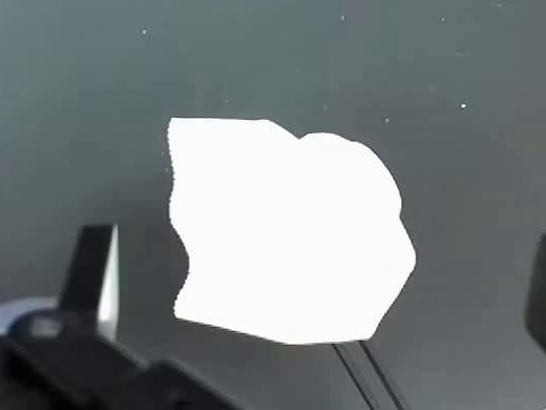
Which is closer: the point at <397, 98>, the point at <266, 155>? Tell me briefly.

That's the point at <266, 155>.

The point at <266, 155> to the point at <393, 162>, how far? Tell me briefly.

I'd say 27 centimetres.

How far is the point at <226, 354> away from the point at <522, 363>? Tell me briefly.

Roughly 29 centimetres in a straight line.

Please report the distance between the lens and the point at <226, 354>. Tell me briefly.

Its depth is about 68 centimetres.

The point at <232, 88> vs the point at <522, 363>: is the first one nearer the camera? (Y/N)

Y

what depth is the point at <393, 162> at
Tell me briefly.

67 centimetres.

